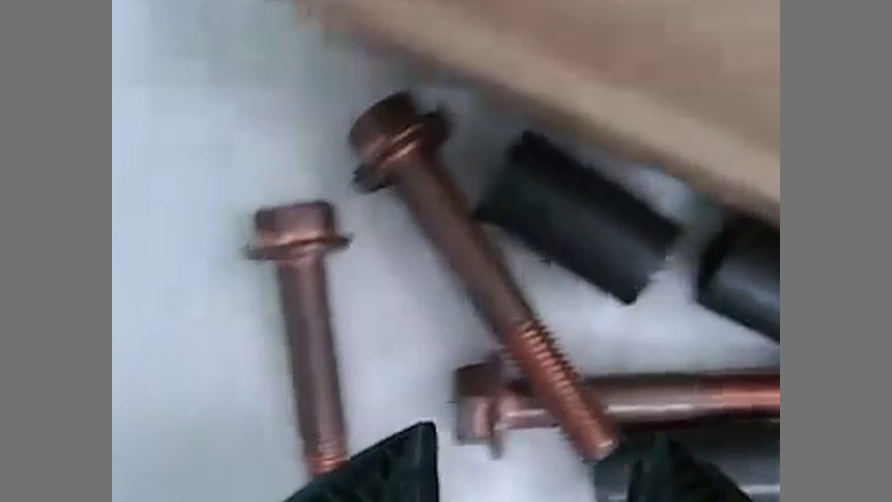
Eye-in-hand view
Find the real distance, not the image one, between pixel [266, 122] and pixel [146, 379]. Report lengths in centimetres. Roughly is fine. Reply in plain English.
They're about 6cm apart.
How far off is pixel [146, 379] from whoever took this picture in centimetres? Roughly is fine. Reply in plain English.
17cm from the camera.
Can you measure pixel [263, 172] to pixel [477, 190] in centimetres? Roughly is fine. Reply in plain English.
About 4cm, straight-line.
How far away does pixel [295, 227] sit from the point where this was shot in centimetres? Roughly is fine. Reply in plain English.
That's 15cm.
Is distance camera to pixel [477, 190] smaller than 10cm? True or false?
false
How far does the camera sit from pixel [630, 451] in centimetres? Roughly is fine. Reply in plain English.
Estimated at 14cm.
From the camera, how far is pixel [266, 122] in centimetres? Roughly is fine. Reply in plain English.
About 16cm from the camera.
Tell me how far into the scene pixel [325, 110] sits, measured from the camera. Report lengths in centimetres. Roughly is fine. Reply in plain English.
Maybe 16cm.
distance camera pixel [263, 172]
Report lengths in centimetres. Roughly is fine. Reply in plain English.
About 16cm from the camera.
